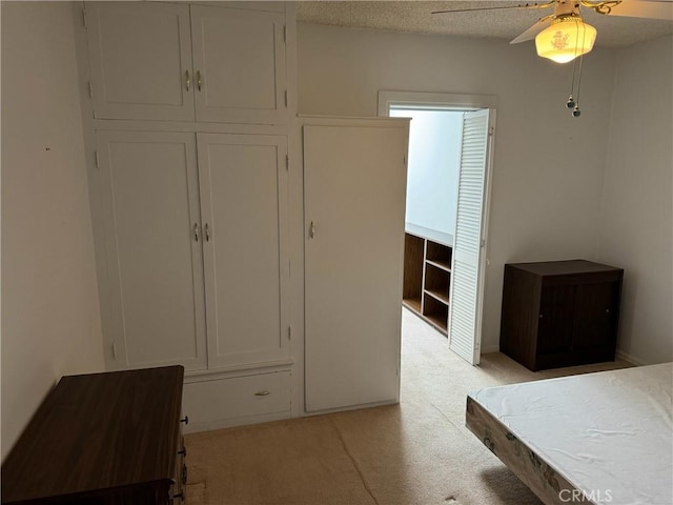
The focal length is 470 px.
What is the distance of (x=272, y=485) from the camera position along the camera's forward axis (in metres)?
2.28

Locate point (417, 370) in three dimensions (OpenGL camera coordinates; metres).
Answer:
(0.63, -0.92, -3.60)

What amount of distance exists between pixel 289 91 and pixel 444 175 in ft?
8.47

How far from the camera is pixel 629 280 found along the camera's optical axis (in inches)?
147

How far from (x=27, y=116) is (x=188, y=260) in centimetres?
114

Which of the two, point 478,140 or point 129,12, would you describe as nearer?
point 129,12

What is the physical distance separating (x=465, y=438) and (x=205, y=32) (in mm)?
2618

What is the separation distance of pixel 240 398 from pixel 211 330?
454mm

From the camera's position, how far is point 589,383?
253 centimetres

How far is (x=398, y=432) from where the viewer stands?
274 centimetres

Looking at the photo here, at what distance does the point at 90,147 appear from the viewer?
228 cm

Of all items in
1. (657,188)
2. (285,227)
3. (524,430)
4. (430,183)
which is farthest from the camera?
(430,183)

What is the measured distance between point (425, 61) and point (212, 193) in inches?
75.2

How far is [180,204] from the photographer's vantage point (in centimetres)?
245

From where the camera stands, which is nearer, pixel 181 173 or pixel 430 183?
pixel 181 173

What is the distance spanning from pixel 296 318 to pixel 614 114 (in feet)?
10.2

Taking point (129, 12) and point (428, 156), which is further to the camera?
point (428, 156)

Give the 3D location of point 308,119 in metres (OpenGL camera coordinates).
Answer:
(-0.16, 0.74, -2.60)

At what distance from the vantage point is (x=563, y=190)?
385 centimetres

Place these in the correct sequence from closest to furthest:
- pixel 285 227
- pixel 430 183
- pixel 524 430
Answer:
pixel 524 430 → pixel 285 227 → pixel 430 183

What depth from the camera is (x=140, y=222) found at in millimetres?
2410

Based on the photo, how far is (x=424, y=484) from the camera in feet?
7.51

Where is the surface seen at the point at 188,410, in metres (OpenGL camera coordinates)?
(-0.85, -0.91, -2.68)
